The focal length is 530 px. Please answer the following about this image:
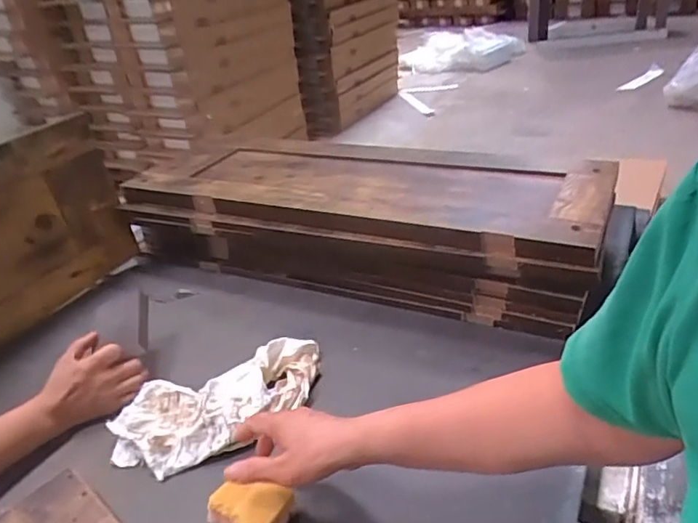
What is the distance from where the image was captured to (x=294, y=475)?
1.549 ft

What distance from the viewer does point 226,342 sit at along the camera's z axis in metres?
0.829

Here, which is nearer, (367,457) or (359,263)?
(367,457)

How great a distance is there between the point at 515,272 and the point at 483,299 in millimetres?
74

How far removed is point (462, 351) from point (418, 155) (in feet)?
1.282

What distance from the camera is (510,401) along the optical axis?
0.428 metres

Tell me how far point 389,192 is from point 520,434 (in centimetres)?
50.3

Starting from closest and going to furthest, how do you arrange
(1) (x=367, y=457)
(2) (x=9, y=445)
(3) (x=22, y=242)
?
(1) (x=367, y=457) < (2) (x=9, y=445) < (3) (x=22, y=242)

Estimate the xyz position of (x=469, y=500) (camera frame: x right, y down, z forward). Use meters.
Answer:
(0.122, 0.242, 0.532)

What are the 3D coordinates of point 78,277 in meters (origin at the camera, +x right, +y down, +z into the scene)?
(-0.487, 0.028, 0.998)

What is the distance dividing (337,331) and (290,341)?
74 millimetres

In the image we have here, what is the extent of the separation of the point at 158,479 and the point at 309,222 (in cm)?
40.9

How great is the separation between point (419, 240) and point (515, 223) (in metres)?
0.133

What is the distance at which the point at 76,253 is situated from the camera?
0.999 m

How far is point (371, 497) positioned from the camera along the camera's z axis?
0.546 metres

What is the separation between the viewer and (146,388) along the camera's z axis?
0.694m

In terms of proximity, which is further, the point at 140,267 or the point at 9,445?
the point at 140,267

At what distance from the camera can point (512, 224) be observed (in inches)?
27.51

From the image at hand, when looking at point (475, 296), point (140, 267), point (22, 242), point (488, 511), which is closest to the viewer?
point (488, 511)

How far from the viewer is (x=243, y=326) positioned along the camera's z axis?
844mm

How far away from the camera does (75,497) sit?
562mm

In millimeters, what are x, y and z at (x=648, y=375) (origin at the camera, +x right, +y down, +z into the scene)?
(151, 58, 259)

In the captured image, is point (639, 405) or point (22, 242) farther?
point (22, 242)
